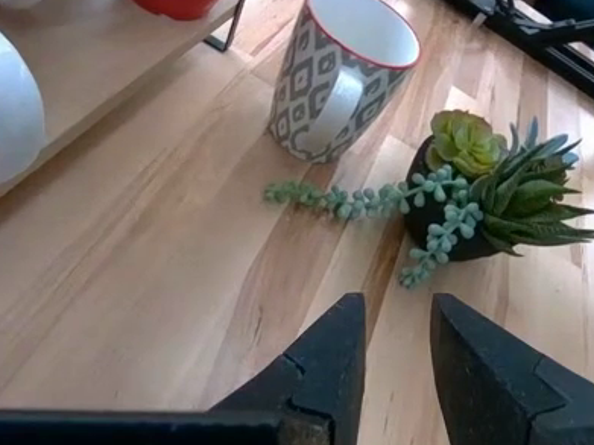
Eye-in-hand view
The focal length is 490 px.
### Does a rightward nudge carry the dark pot at column 424, row 216 toward the centre or away from the centre of the image?
Away from the centre.

### Nudging the plant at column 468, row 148 so it sits further from the image's vertical centre line means moving it which way, right or left?
Right.

### A crop window starts centred on the image; to move it farther from the dark pot at column 424, row 216, should it slide right or left?
Left.

### If the plant were in the middle of the frame, which direction, left or right, would the camera turn to put the grey-patterned white mug there instead?
Left.

